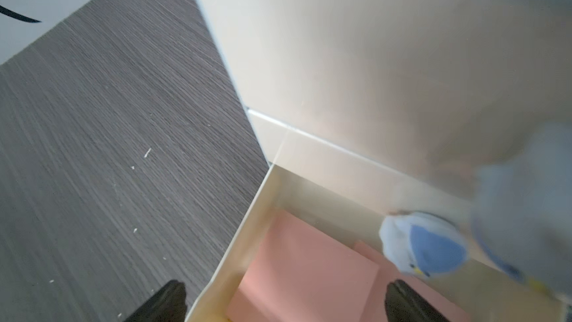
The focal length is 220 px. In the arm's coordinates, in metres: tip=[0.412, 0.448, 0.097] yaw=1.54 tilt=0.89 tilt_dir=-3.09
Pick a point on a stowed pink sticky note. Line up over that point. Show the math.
Stowed pink sticky note: at (300, 299)
Going straight down, the gripper lands at: (299, 283)
Gap right in the image ~ 0.000 m
Gap up in the image ~ -0.008 m
Image right, in the arm's axes = (cos(yaw), sin(yaw)) = (cos(1.54), sin(1.54)) = (0.031, 1.000)
Image up, in the arm's axes = (-sin(yaw), cos(yaw)) = (-1.000, 0.031)
Move = gap right * image right + gap up * image up = 0.000 * (0.031, 1.000) + (-0.008) * (-1.000, 0.031) = (0.008, 0.000) m
Target = tip + move = (0.412, 0.448) + (0.008, 0.000) = (0.420, 0.448) m
Length of the move = sqrt(0.008**2 + 0.000**2) = 0.008 m
Lined up before moving (within 0.02 m)? 0.008 < 0.02, so yes
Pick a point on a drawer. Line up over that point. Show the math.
Drawer: at (505, 301)
Going straight down, the gripper lands at: (299, 283)
Gap right in the image ~ 0.133 m
Gap up in the image ~ -0.009 m
Image right, in the arm's axes = (cos(yaw), sin(yaw)) = (cos(1.54), sin(1.54)) = (0.031, 1.000)
Image up, in the arm's axes = (-sin(yaw), cos(yaw)) = (-1.000, 0.031)
Move = gap right * image right + gap up * image up = 0.133 * (0.031, 1.000) + (-0.009) * (-1.000, 0.031) = (0.013, 0.133) m
Target = tip + move = (0.412, 0.448) + (0.013, 0.133) = (0.425, 0.581) m
Length of the move = sqrt(0.013**2 + 0.133**2) = 0.134 m
Lined up before moving (within 0.02 m)? 0.134 >= 0.02, so no
